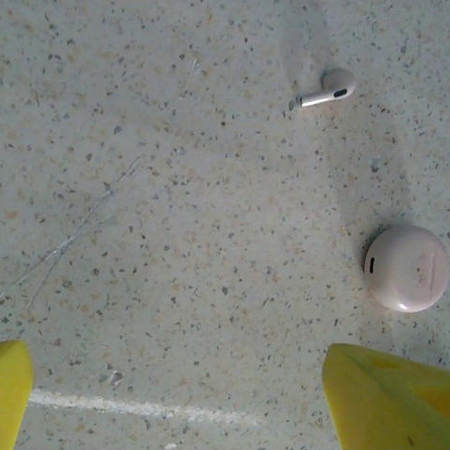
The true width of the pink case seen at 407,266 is 4.8 centimeters.
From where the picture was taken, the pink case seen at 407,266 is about 19.7 centimeters away.
